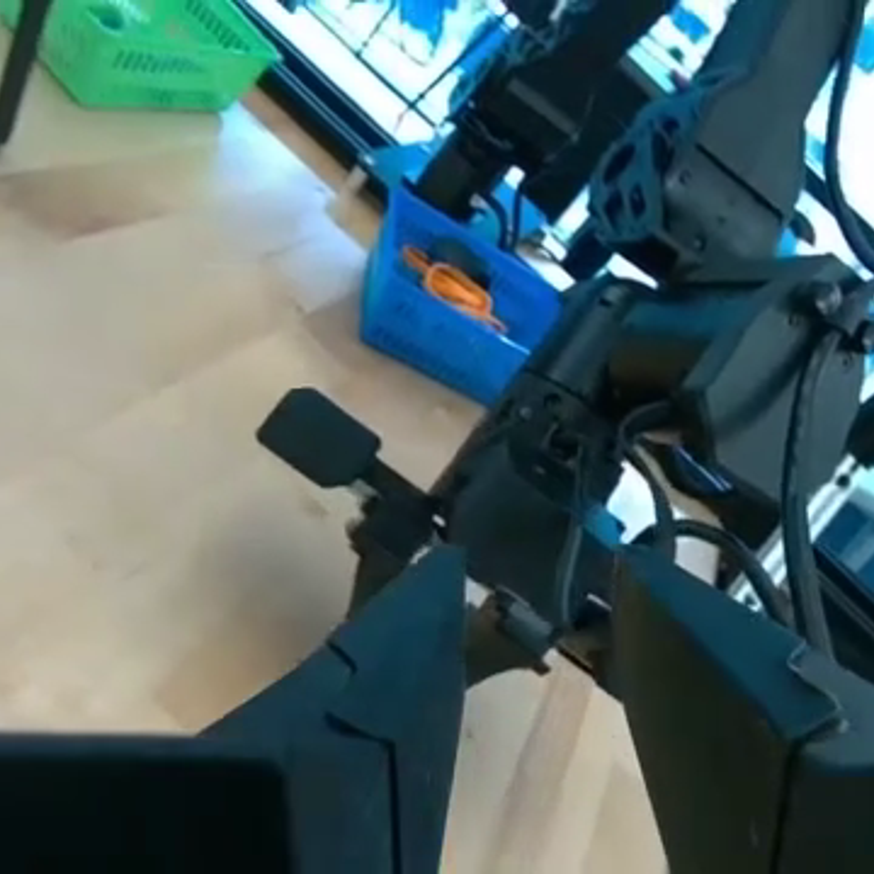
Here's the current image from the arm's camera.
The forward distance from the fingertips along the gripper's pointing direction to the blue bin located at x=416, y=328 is 14.8 inches.
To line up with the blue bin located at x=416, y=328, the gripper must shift left.
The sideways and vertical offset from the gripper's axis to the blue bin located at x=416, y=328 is 1.6 inches left and 1.6 inches down.
